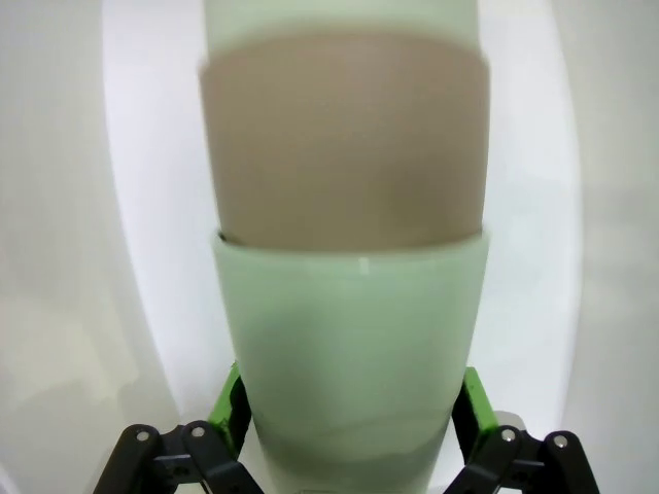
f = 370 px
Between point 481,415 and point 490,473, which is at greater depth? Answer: point 481,415
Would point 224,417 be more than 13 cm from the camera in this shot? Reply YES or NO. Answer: NO
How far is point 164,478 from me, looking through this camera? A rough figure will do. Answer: 9 cm
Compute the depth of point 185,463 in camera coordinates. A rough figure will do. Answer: 9 cm
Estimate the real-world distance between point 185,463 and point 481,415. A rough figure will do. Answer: 9 cm
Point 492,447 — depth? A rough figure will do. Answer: 8 cm
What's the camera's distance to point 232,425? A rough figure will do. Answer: 10 cm
